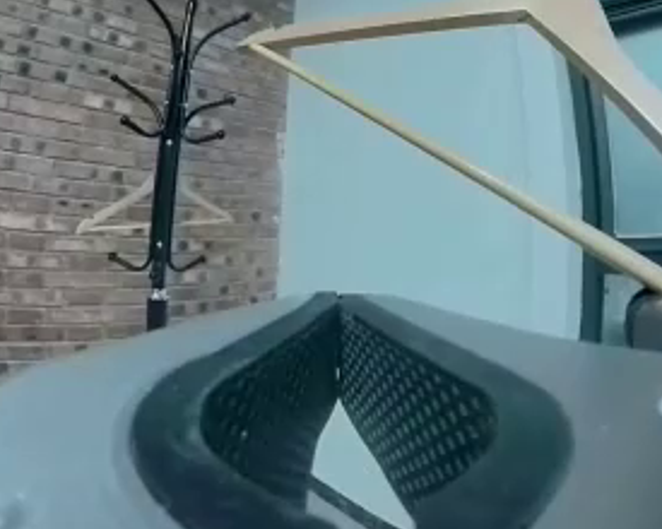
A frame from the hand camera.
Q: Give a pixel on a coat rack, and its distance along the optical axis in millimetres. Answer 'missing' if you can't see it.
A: <176, 145>, 779 millimeters
